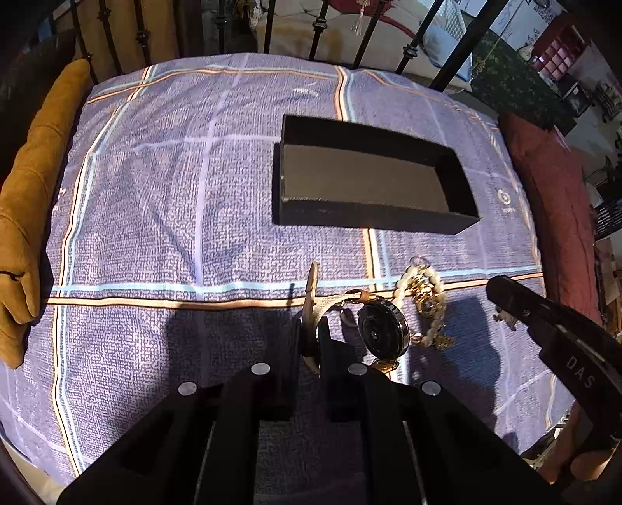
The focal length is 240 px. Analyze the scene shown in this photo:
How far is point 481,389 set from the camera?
0.578ft

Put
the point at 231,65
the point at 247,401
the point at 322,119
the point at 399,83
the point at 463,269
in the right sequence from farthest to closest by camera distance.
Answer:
the point at 399,83 → the point at 231,65 → the point at 463,269 → the point at 322,119 → the point at 247,401

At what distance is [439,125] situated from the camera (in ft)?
0.95

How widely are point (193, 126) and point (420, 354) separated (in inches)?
12.53

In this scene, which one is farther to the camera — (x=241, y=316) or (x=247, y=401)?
(x=241, y=316)

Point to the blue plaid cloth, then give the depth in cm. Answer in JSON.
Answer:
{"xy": [156, 194], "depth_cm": 17.7}

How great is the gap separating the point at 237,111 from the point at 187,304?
0.686 ft

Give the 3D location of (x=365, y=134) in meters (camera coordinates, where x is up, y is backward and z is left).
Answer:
(0.127, -0.210, -0.055)

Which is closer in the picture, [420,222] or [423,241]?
[420,222]

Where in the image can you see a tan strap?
(311,299)

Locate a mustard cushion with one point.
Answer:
(31,218)

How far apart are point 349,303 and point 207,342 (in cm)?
11.3

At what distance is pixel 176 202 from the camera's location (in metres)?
0.18

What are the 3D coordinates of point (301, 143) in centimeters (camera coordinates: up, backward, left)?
(12.0, -22.2, 1.0)

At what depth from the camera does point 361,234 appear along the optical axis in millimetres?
211

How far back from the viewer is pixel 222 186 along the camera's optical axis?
0.19 meters

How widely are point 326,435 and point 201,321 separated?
0.418 ft

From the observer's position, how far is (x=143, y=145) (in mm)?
186

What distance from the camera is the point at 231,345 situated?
0.16 metres

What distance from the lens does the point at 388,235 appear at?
218 mm
